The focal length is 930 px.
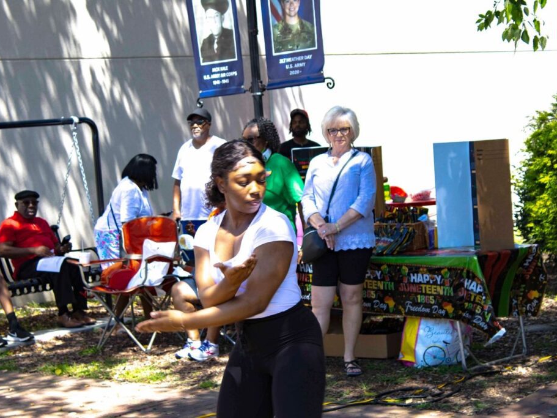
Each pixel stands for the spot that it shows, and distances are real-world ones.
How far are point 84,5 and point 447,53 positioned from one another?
737 cm

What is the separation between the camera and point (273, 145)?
7352 mm

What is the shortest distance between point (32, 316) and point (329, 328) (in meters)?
3.90

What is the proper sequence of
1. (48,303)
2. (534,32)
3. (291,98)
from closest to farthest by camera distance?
(48,303) → (291,98) → (534,32)

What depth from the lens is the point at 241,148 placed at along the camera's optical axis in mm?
3762

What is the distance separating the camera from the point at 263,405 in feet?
12.0

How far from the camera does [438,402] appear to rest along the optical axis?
594 centimetres

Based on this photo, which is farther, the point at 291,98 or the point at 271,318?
the point at 291,98

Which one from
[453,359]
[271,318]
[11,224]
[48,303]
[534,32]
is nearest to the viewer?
[271,318]

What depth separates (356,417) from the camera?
5.67 meters

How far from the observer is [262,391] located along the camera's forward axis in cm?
366

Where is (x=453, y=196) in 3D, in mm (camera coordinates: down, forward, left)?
(-95, 6917, -1303)

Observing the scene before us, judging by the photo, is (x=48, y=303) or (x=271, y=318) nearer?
(x=271, y=318)

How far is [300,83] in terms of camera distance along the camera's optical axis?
9050mm

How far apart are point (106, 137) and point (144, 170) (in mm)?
3108

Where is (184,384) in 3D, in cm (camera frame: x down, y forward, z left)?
(128, 681, 69)

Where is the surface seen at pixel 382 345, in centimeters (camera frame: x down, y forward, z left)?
(104, 711, -79)

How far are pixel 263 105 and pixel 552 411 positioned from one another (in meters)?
8.75

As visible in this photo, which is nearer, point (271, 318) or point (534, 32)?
point (271, 318)

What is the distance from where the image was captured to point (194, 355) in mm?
7462

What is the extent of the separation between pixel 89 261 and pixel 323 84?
278 inches

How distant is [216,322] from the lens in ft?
11.4

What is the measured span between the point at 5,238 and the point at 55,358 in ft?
5.49
